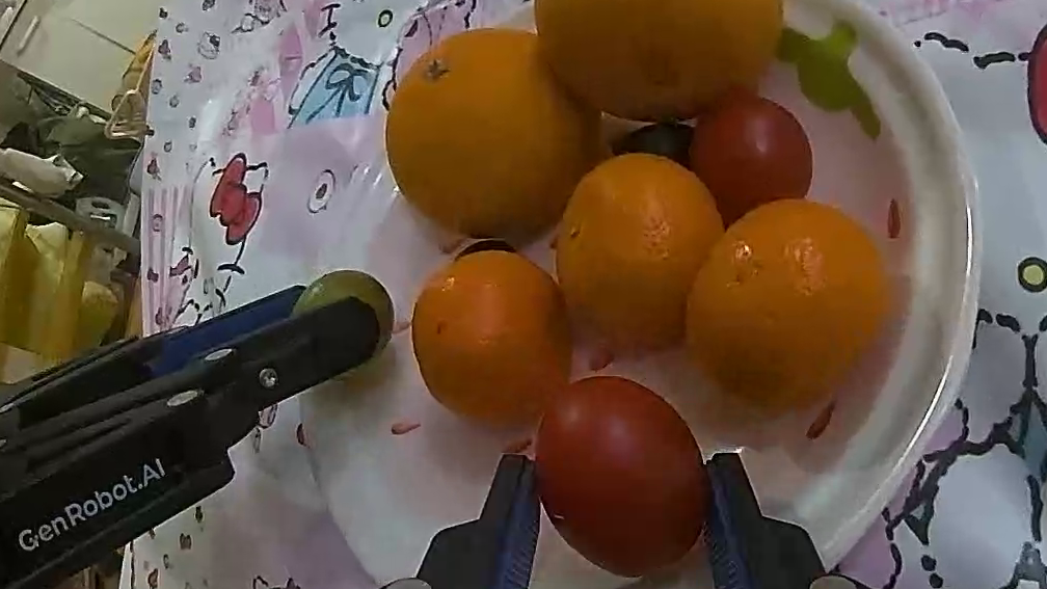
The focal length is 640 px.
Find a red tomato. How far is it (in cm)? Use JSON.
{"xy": [620, 463], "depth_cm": 11.0}
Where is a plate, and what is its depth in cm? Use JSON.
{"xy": [400, 467], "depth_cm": 17.6}
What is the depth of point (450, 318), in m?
0.149
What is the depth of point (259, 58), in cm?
29.0
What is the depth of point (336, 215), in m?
0.230
